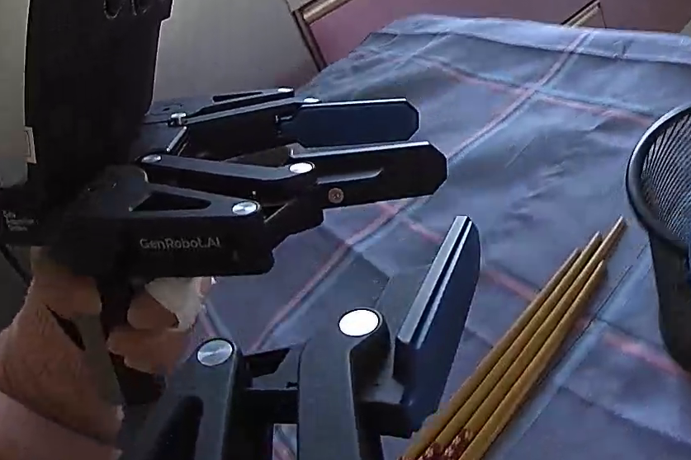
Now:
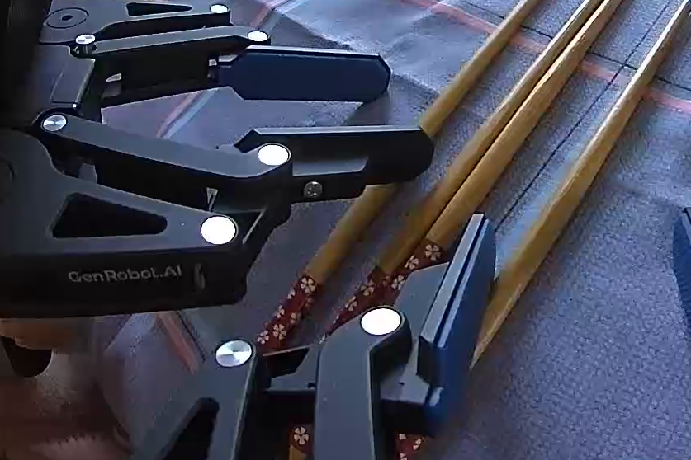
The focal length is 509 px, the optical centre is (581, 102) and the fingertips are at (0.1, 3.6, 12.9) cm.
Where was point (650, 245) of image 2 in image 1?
[596, 434]
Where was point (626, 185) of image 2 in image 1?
[583, 397]
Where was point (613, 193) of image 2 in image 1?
[574, 401]
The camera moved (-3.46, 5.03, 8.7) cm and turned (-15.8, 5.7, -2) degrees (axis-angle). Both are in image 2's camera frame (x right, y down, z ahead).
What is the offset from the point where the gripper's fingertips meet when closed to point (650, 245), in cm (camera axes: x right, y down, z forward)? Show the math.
Same point in image 1: (596, 434)
Lens distortion: large, but it mostly cancels out here
Corrected for the turn = (596, 434) rotated by (15.8, -5.7, 2) degrees = (538, 261)
Shift in x = 538 - 650 = -112 px
Pixels from centre = 538 - 581 = -43 px
Depth = (focal length * move right - pixels from centre * move ahead) / shift = (509 * (-3.46) - (-43) * 8.7) / (-112) = (-1761.14 - (-374.1)) / (-112) = -1387.04 / (-112) = 12.4 cm
Right of the camera ≈ 1.8 cm
Down from the camera ≈ 3.6 cm
Offset = (right, down, depth) - fingertips = (1.8, 3.6, 12.4) - (0.1, 3.6, 12.9) = (1.7, 0.0, -0.5) cm
Between the fingers? yes
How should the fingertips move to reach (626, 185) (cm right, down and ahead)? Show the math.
Same point in image 1: (583, 397)
Lens distortion: large, but it mostly cancels out here
Corrected for the turn = (583, 397) rotated by (15.8, -5.7, 2) degrees = (527, 232)
Shift in x = 527 - 626 = -99 px
Pixels from centre = 527 - 581 = -54 px
Depth = (focal length * move right - pixels from centre * move ahead) / shift = (509 * (-3.46) - (-54) * 8.7) / (-99) = (-1761.14 - (-469.8)) / (-99) = -1291.34 / (-99) = 13.0 cm
Right of the camera = (x - centre x) * depth / focal length = (626 - 581) * 13.0 / 509 = 1.1 cm
Down from the camera = (y - centre y) * depth / focal length = (185 - 102) * 13.0 / 509 = 2.1 cm
Offset = (right, down, depth) - fingertips = (1.1, 2.1, 13.0) - (0.1, 3.6, 12.9) = (1.0, -1.5, 0.1) cm
Between the fingers? maybe
